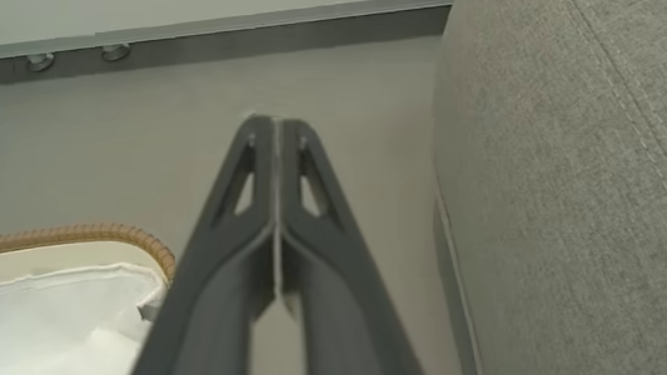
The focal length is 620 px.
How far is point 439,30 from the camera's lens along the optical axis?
0.77m

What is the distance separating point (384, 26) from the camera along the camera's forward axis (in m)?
0.78

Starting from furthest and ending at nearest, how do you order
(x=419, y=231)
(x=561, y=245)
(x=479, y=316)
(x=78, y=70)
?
(x=78, y=70)
(x=419, y=231)
(x=479, y=316)
(x=561, y=245)

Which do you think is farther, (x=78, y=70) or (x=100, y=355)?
(x=78, y=70)

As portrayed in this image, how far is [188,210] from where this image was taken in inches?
24.82

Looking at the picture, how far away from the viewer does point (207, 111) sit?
0.71 metres

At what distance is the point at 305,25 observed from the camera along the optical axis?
0.80 meters

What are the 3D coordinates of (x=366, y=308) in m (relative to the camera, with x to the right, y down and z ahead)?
(0.003, 0.013, 0.072)

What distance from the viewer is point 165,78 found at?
0.76m

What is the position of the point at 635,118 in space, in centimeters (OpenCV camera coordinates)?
(11.3, -2.7, 24.5)

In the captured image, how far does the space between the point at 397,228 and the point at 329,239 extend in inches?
20.77

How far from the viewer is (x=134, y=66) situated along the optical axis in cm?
77.2

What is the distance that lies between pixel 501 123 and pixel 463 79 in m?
0.06

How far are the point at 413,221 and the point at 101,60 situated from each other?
0.47 m

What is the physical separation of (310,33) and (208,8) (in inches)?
6.12

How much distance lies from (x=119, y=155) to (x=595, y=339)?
0.56 m

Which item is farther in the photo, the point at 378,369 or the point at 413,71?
the point at 413,71

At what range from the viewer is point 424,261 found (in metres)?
0.58

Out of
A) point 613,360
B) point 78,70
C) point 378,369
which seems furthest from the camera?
point 78,70

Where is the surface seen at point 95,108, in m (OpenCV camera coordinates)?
(-0.296, -0.096, 0.730)

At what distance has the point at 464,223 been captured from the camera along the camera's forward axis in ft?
1.27

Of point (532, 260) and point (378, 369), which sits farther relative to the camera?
point (532, 260)

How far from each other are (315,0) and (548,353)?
51.5 cm
